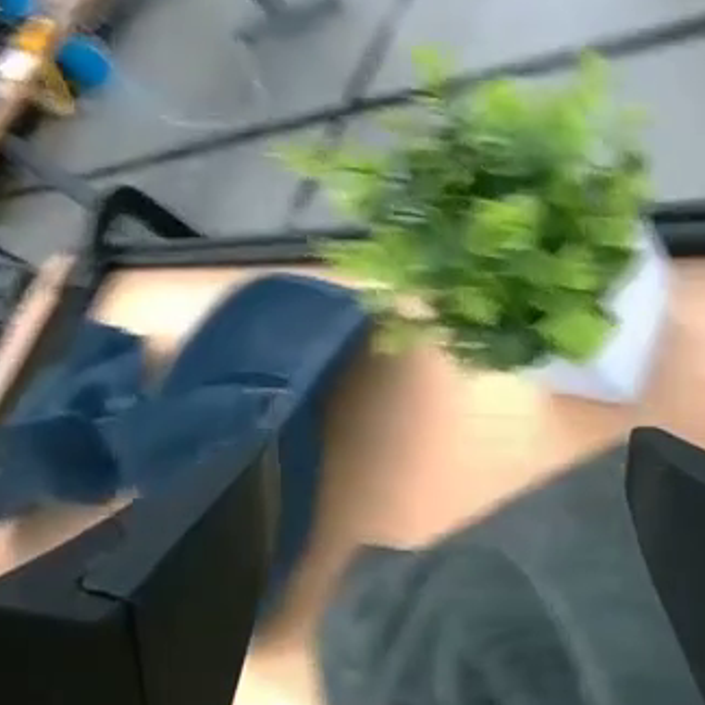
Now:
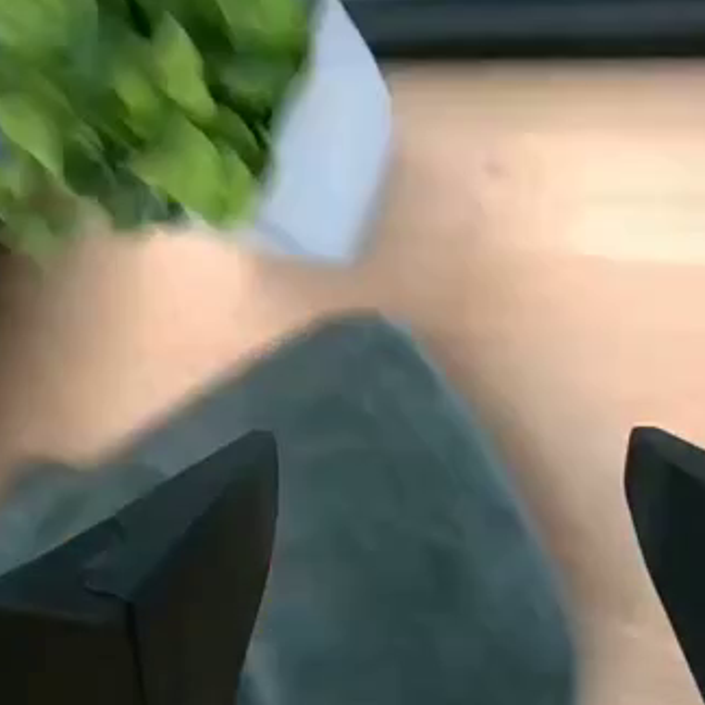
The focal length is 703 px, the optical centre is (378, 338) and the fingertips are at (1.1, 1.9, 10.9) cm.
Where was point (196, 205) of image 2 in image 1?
[563, 346]
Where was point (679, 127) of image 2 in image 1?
out of view
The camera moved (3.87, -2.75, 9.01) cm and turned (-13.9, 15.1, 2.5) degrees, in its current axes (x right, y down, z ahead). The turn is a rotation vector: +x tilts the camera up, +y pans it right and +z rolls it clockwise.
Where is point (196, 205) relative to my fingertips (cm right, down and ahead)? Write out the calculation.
In image 1: (563, 346)
Lens distortion: small
Without the rotation = (563, 346) rotated by (13.9, -15.1, -2.5) degrees = (372, 170)
Parallax in x = 372 - 196 = 176 px
Pixels from centre = 372 - 378 = -6 px
Depth = (focal length * move right - pixels from centre * move ahead) / parallax = (703 * 3.87 - (-6) * 9.01) / 176 = (2720.61 - (-54.06)) / 176 = 2774.67 / 176 = 15.8 cm
Right of the camera = (x - centre x) * depth / focal length = (196 - 378) * 15.8 / 703 = -4.1 cm
Down from the camera = (y - centre y) * depth / focal length = (205 - 338) * 15.8 / 703 = -3.0 cm
Offset = (right, down, depth) - fingertips = (-4.1, -3.0, 15.8) - (1.1, 1.9, 10.9) = (-5.2, -4.9, 4.9) cm
If I closed now, would that point be between the fingertips? no
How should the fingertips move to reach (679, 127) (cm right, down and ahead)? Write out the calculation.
In image 1: out of view, so can't triangulate
Estimated depth ~ 20.7 cm
Right of the camera ~ 9.0 cm
Down from the camera ~ -6.3 cm
Offset = (right, down, depth) - fingertips = (9.0, -6.3, 20.7) - (1.1, 1.9, 10.9) = (7.9, -8.2, 9.8) cm
If I closed now, would that point be between the fingertips? no
